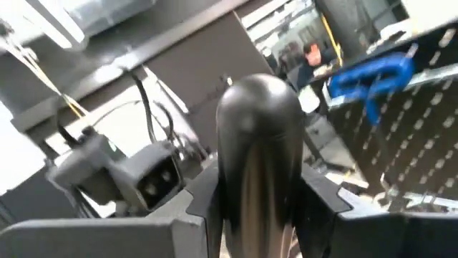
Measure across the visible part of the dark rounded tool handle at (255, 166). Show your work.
Real size ~ 2.9 cm
Edges: (219, 166), (300, 166)
Size in pixels = 300 - 219 = 81 px
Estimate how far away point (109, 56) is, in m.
3.027
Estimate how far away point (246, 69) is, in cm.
348.1
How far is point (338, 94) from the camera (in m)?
0.269
